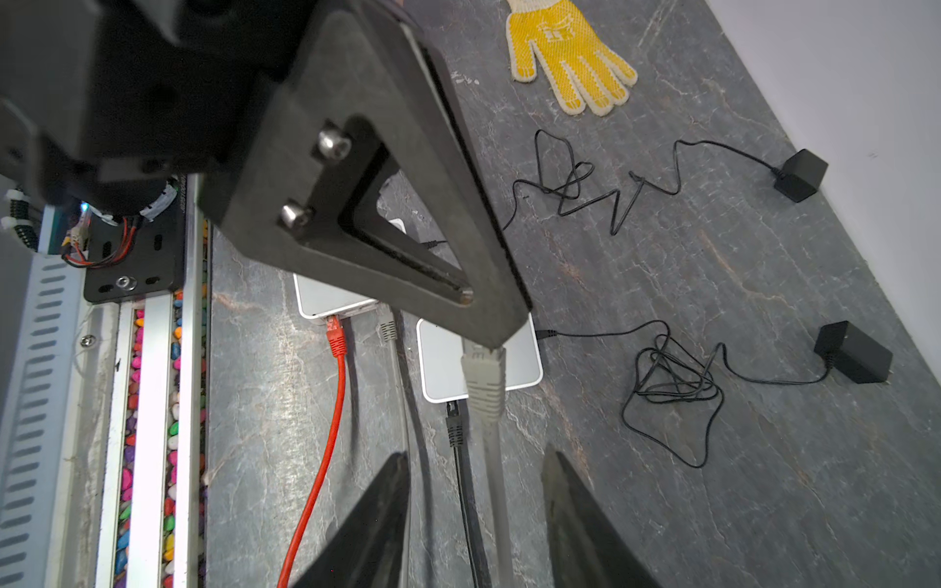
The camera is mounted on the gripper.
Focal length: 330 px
Q: Along the gripper's forward direction, how far do the fingertips have left to the black plug near x=454, y=423? A rough figure will do.
A: Roughly 132 mm.
Q: What left-right shift would put the TCP in line with the black plug near x=454, y=423? A rough figure will do.
A: Left: 15 mm.
